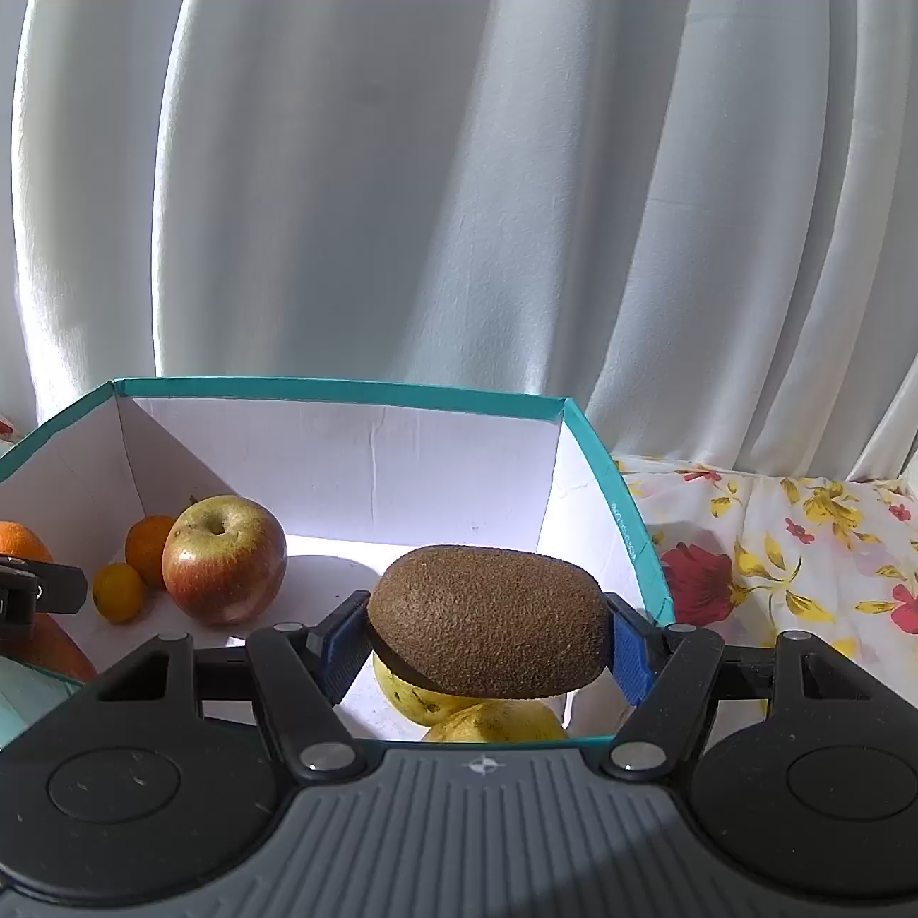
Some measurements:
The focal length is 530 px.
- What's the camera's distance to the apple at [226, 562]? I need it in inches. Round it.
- 9 inches.
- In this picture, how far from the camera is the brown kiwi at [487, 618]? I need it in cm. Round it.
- 11 centimetres.
